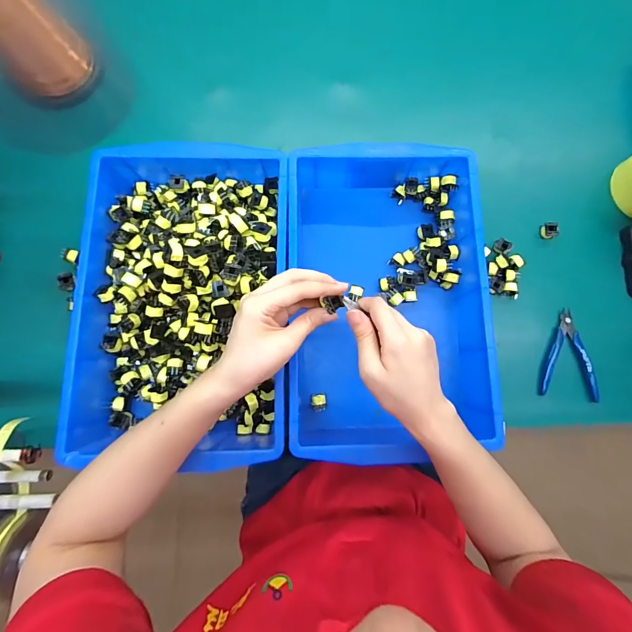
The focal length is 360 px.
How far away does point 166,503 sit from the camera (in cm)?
113.5

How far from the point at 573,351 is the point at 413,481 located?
279 mm

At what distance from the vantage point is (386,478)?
515 millimetres

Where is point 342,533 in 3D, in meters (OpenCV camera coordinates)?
(0.027, 0.202, 0.360)

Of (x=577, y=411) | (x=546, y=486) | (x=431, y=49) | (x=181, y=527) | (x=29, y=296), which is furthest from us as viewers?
(x=546, y=486)

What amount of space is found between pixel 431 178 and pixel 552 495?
1.951m

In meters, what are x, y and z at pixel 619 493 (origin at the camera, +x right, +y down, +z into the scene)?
(1.240, 0.712, 1.466)

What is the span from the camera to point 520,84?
577mm

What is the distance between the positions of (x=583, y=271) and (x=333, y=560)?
481 mm

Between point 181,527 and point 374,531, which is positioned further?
point 181,527

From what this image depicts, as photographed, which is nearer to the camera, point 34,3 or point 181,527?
point 34,3

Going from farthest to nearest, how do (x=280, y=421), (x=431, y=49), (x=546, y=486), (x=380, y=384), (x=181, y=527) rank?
1. (x=546, y=486)
2. (x=181, y=527)
3. (x=431, y=49)
4. (x=280, y=421)
5. (x=380, y=384)

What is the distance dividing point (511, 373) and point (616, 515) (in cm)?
156.9

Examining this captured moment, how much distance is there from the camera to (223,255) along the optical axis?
41.1cm

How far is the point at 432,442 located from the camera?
333 millimetres

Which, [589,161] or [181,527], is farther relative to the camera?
[181,527]

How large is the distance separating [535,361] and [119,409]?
0.543 meters

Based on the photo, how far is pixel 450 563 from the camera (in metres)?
0.312

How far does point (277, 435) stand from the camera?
402 mm

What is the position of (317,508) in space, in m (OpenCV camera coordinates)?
(0.004, 0.248, 0.501)

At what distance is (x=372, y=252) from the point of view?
50.3 centimetres

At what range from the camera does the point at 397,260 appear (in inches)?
19.01

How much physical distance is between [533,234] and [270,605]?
0.524 metres
